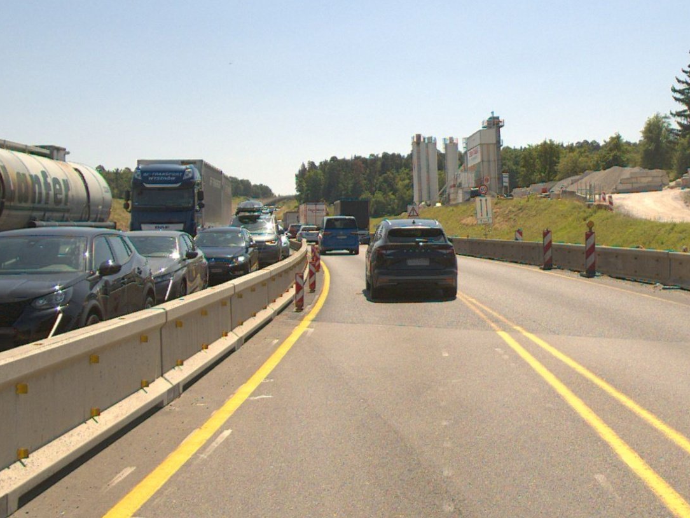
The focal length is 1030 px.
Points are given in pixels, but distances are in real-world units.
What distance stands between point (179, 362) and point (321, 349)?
3744 millimetres

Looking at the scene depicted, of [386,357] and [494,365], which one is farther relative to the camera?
[386,357]

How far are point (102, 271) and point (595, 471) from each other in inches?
274

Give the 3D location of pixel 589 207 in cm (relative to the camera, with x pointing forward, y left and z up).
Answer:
(7622, -1845, 373)

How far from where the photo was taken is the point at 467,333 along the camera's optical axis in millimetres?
14655

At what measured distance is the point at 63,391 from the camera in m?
6.86

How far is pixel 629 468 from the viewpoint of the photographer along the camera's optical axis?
21.0 ft

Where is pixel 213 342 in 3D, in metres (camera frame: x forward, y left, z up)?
(12.07, 1.49, -0.91)

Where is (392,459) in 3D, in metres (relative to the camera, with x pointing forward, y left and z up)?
(6.93, -0.32, -1.27)

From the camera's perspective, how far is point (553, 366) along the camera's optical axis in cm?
1107

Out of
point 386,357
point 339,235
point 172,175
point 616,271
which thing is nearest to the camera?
point 386,357

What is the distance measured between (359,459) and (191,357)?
13.7ft

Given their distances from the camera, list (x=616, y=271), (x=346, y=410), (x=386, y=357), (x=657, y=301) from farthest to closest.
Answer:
(x=616, y=271) > (x=657, y=301) > (x=386, y=357) > (x=346, y=410)

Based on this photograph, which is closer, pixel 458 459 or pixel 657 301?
pixel 458 459

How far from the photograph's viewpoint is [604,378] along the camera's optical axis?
10.1 m

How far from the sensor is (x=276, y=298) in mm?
18105

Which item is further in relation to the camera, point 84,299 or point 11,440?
point 84,299

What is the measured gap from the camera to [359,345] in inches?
532

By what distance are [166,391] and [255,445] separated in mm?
2012

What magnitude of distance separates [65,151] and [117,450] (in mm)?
18189

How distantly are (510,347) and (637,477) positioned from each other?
6.61 m

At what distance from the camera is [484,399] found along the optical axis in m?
9.13

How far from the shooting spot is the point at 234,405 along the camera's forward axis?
9252mm
